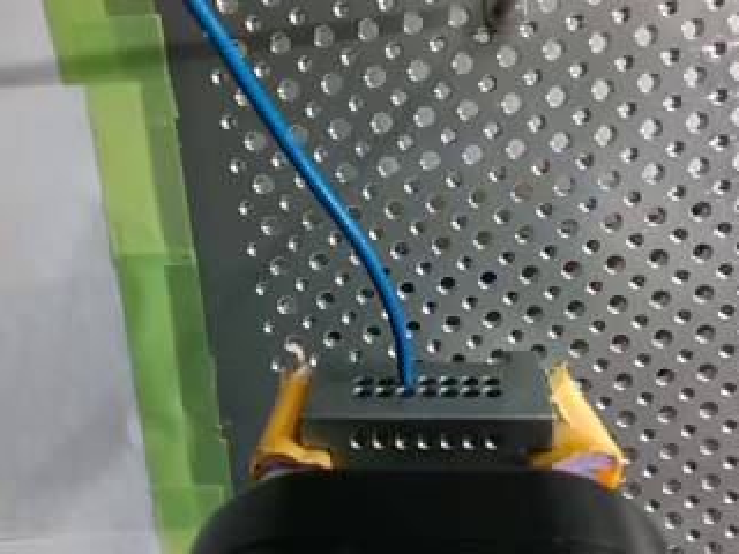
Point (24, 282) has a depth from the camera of 0.36 m.
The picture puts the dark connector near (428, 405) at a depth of 0.11 m.
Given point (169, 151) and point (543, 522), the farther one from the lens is point (169, 151).
